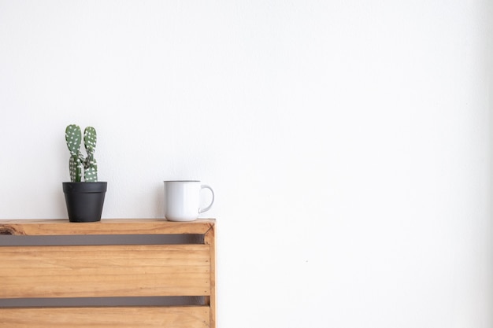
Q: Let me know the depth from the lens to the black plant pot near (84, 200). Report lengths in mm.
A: Looks like 1516 millimeters.
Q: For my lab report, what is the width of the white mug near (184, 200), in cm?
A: The white mug near (184, 200): about 9.4 centimeters.
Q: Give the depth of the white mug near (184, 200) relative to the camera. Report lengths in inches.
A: 60.1 inches, roughly.
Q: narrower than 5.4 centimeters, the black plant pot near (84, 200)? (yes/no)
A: No
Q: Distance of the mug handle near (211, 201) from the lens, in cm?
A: Approximately 163.6 centimeters.
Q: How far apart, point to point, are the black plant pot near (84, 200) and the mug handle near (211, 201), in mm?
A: I get 297 millimeters.
